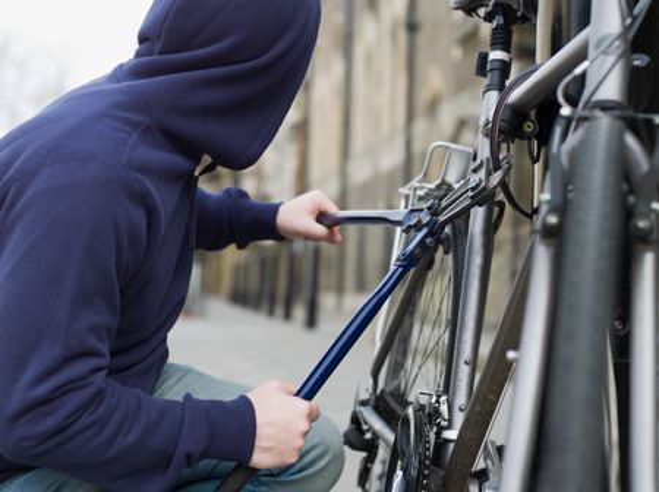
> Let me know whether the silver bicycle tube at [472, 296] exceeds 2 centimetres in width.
yes
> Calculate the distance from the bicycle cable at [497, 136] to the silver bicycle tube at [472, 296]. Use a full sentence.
The straight-line distance between the bicycle cable at [497, 136] and the silver bicycle tube at [472, 296] is 23 centimetres.
